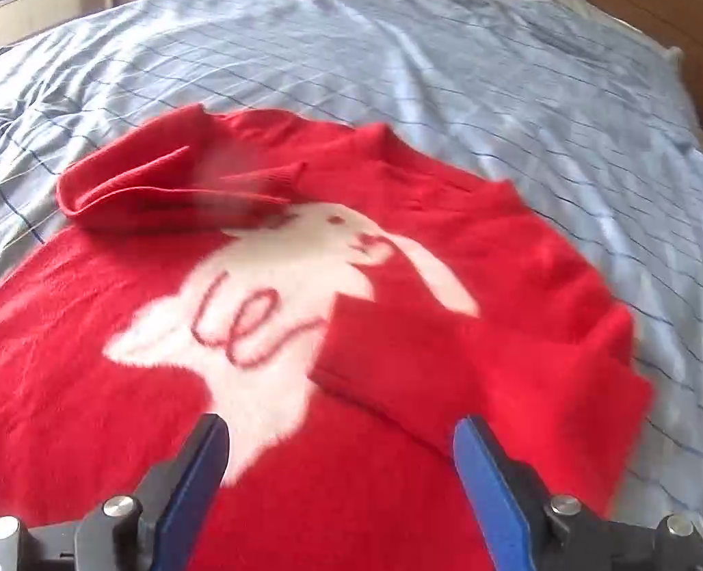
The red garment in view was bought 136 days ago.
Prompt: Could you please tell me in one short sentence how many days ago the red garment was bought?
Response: The red garment was bought 136 days ago.

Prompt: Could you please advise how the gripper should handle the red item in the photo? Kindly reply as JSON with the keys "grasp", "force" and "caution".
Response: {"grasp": "pinch a fold of the fabric between the jaws", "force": "gentle but firm enough to stop it slipping", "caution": "lift slowly and avoid snagging or stretching the fabric"}

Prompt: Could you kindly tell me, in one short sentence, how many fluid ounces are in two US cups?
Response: There are 16 US fluid ounces in two US cups.

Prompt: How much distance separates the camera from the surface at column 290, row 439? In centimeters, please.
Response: 18.6 centimeters, roughly.

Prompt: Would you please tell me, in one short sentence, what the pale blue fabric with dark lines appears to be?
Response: It appears to be a bed covering.

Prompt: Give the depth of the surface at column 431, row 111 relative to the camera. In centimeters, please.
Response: It's about 46.6 centimeters away.

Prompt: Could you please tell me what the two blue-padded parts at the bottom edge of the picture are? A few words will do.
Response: The gripper's fingers

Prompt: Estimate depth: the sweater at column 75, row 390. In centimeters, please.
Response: Looks like 18.2 centimeters.

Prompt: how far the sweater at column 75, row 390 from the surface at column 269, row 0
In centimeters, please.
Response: Estimated: 94.3 centimeters.

